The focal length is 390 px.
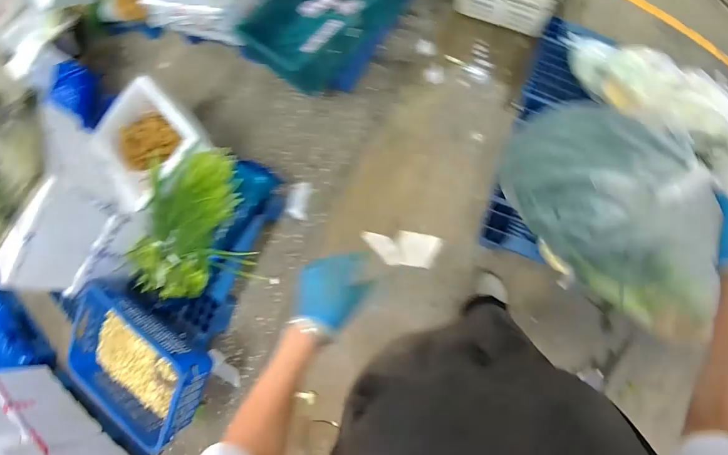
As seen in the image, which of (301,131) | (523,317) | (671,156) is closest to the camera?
(671,156)

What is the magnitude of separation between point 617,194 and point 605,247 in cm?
12.2

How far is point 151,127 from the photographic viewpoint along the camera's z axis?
1.36 metres

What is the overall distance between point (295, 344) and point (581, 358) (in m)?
1.36

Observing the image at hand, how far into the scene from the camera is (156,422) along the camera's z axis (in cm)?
122.7

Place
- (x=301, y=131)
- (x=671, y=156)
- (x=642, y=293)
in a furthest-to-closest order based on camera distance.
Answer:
(x=301, y=131), (x=642, y=293), (x=671, y=156)

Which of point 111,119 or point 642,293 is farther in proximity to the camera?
point 111,119

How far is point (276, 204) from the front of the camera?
1.53m

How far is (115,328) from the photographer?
4.382ft

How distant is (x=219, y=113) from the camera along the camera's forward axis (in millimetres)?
1743

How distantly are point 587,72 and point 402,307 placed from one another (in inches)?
47.37

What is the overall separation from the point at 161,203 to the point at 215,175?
233mm

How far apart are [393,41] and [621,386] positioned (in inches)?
70.25

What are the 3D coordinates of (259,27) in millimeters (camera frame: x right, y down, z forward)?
(-464, -855, 1456)

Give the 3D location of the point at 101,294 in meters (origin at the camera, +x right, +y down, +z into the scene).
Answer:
(-1.047, 0.246, 1.252)

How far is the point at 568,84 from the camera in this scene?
1.32m

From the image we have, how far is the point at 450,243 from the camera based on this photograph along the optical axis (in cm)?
150.9

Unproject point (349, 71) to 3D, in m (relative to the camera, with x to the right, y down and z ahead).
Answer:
(-0.070, -0.637, 1.490)

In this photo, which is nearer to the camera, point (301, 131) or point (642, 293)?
point (642, 293)

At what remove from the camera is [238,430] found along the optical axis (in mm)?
391

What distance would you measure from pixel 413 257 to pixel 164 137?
1133 millimetres

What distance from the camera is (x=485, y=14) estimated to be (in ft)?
4.85
